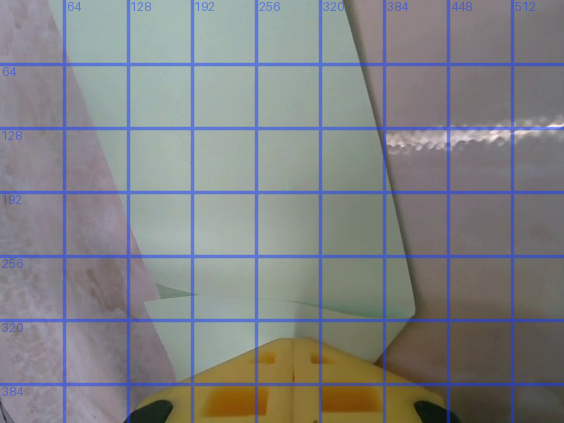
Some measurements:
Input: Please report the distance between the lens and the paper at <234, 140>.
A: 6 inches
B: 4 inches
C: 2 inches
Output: B
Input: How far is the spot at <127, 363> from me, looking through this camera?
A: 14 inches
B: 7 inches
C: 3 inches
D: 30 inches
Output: B
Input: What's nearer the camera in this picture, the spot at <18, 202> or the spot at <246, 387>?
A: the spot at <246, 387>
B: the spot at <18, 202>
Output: A
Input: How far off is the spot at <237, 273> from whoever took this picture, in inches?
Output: 4 inches.
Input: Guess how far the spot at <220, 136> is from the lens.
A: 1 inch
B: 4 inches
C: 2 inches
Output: B
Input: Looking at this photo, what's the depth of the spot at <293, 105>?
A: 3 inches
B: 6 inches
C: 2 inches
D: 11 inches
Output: A
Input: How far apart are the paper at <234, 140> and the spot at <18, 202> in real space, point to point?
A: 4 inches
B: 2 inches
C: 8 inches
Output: C
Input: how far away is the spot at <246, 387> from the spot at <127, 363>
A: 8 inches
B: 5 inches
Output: B
